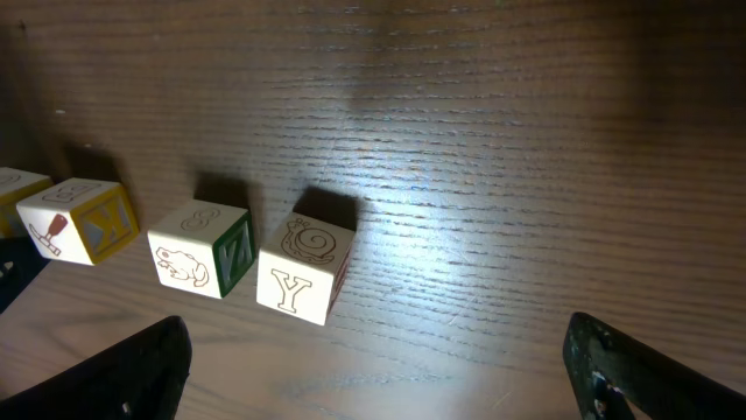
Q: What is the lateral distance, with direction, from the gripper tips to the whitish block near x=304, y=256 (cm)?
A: left by 2.4 cm
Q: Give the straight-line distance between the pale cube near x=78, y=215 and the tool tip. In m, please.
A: 0.145 m
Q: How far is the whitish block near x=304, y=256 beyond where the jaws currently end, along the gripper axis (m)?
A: 0.049 m
